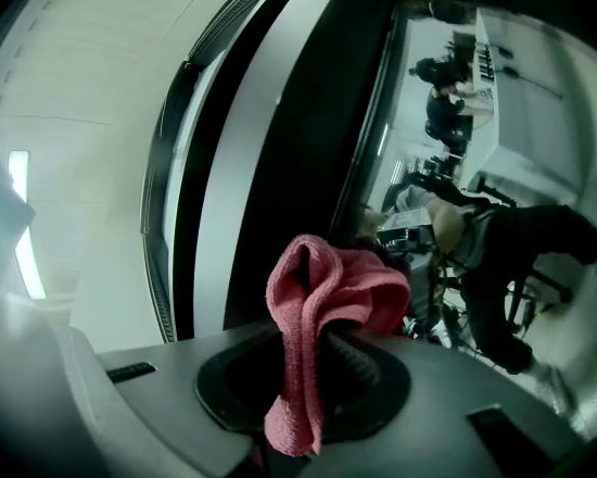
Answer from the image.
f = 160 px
[request] Give the depth of the bunched pink terry cloth near column 330, row 288 relative to the camera. Tell me briefly.
[reply] I'd estimate 9.2 cm.
[request] Give the depth of the surface at column 208, row 352 relative to the camera. Tell me briefly.
[reply] I'd estimate 5.5 cm.
[request] Give the depth of the surface at column 335, row 109 relative to the camera. Tell me briefly.
[reply] I'd estimate 8.0 cm.
[request] Give the depth of the surface at column 345, row 97 relative to the camera. Tell me briefly.
[reply] I'd estimate 8.0 cm.
[request] Give the depth of the surface at column 341, row 350 relative to the camera. Tell me briefly.
[reply] I'd estimate 7.1 cm.
[request] Give the depth of the surface at column 227, row 191 relative to the camera. Tell me briefly.
[reply] I'd estimate 8.3 cm.
[request] For this image, determine the depth of the surface at column 350, row 352. Tell me briefly.
[reply] Roughly 6.5 cm from the viewpoint.
